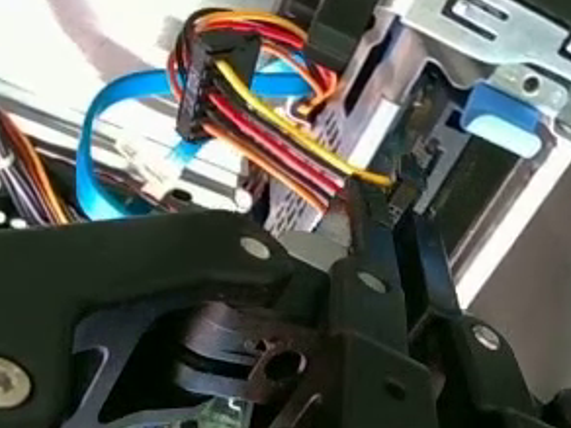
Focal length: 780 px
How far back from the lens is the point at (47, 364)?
Its depth is about 0.078m.
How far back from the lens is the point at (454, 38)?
Its depth is about 0.143m.
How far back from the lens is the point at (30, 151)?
Its depth is about 0.261m.
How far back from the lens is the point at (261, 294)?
Its depth is about 0.114m.
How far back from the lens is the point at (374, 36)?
Its depth is about 0.209m.
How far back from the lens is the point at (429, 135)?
Its depth is about 0.170m.
